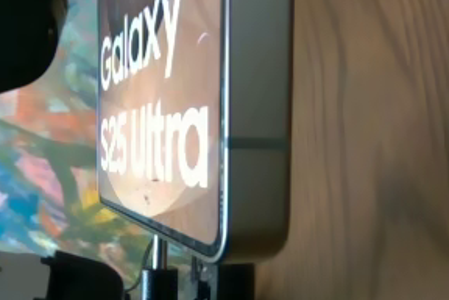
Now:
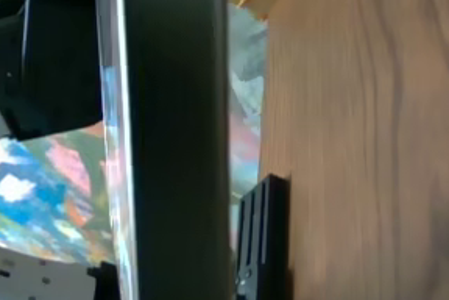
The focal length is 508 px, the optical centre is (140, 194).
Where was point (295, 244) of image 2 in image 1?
hidden
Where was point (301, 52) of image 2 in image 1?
hidden
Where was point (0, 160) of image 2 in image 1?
out of view
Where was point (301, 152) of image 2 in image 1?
hidden
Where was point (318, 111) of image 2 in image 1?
hidden
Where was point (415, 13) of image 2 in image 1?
out of view
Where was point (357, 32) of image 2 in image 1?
[304, 15]
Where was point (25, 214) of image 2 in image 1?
out of view
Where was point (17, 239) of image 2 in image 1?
out of view
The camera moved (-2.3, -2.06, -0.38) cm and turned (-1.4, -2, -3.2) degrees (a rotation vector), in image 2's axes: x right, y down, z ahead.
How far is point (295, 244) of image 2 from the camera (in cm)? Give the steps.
In image 1: hidden, so can't triangulate
Depth ≈ 46.2 cm
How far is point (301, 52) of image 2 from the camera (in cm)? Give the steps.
In image 1: hidden, so can't triangulate
Depth ≈ 60.1 cm
